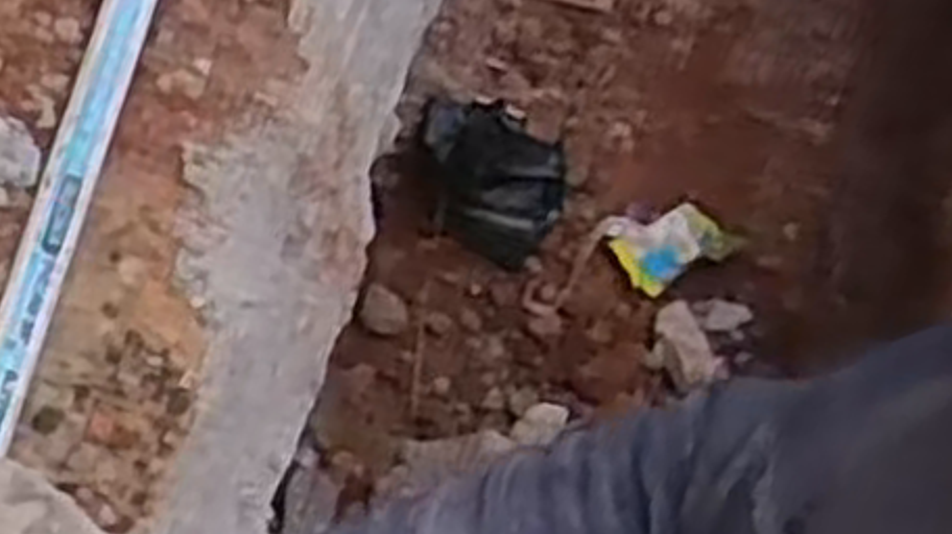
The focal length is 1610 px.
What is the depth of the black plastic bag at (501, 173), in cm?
160.2
